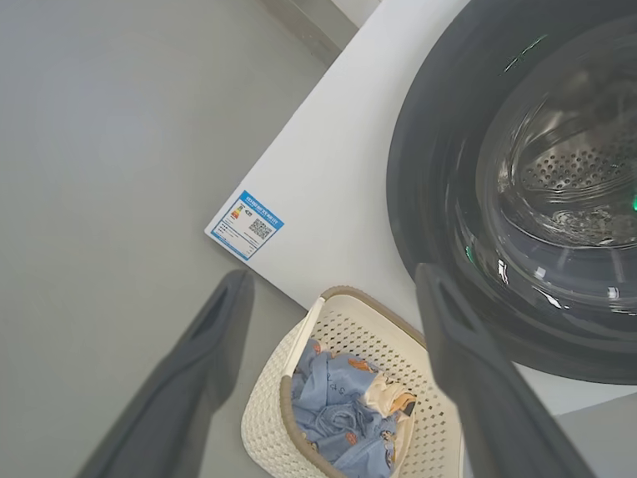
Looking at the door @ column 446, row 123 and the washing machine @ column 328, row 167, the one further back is the washing machine.
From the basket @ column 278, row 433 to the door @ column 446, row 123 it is 329 mm.
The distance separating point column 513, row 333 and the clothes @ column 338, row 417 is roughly 231 mm.
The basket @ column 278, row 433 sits 411 mm from the camera.
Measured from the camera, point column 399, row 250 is 457 mm away.
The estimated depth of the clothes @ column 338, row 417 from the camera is 517 mm.
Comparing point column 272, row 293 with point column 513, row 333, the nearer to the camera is point column 513, row 333.
